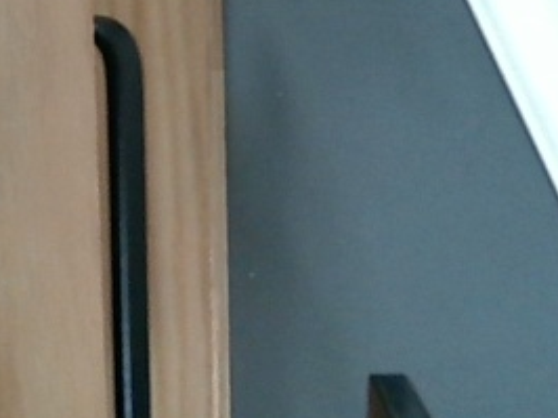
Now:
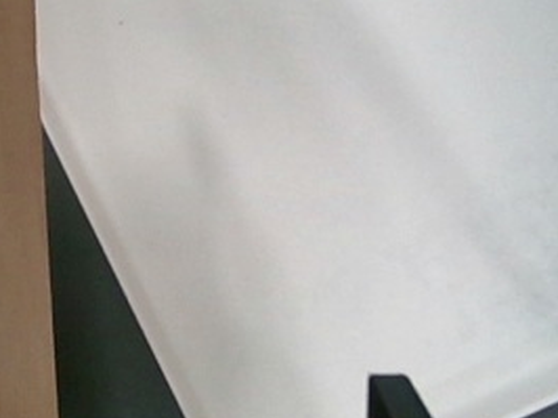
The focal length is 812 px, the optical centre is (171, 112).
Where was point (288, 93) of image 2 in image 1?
out of view
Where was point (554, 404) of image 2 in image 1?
out of view
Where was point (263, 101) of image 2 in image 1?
out of view
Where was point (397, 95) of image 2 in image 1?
out of view
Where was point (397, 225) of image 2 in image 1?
out of view
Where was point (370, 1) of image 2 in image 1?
out of view
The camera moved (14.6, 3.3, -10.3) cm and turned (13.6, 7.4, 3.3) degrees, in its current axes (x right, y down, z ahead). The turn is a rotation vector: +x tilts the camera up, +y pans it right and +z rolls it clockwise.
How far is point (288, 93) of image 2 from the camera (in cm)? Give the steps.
Match in image 1: out of view, so can't triangulate
Depth ≈ 38.2 cm
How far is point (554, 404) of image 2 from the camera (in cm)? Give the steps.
Match in image 1: out of view, so can't triangulate
Depth ≈ 32.9 cm
